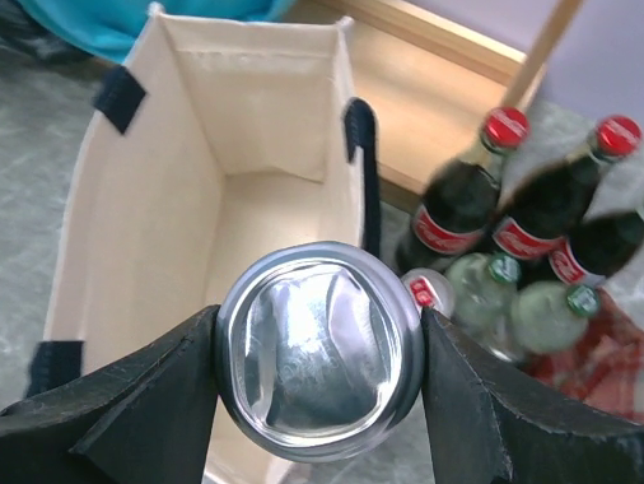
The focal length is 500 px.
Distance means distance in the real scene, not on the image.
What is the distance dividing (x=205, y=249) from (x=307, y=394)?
45.3cm

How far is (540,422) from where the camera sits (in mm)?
65

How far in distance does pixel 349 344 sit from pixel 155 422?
47 millimetres

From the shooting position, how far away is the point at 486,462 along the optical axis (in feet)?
0.266

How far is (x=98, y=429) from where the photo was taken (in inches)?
2.96

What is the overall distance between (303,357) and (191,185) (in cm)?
39.2

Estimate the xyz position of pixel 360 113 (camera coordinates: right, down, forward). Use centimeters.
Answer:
(2.6, -8.6, 33.8)

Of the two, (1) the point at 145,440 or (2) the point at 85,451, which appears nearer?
(2) the point at 85,451

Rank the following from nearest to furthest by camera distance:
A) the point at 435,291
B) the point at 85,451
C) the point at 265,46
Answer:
the point at 85,451
the point at 265,46
the point at 435,291

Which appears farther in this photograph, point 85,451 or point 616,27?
point 616,27

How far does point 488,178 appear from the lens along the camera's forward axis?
35.7 cm

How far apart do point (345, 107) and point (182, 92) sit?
0.147m

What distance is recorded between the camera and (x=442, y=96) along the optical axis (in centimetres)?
64.2

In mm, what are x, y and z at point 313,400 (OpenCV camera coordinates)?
(-2, 39, 122)

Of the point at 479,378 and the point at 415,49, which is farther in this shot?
the point at 415,49

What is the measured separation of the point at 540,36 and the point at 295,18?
36.6cm

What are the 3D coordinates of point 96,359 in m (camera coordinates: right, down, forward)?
(-0.145, 0.076, 0.323)

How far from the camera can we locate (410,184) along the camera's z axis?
1.815 feet

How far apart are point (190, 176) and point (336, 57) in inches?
7.19

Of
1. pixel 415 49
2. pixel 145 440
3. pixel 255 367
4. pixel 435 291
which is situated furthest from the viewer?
pixel 415 49

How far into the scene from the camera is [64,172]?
0.610 metres

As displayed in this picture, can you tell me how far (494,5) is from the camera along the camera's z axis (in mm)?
589

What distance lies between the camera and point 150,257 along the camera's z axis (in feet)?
1.382
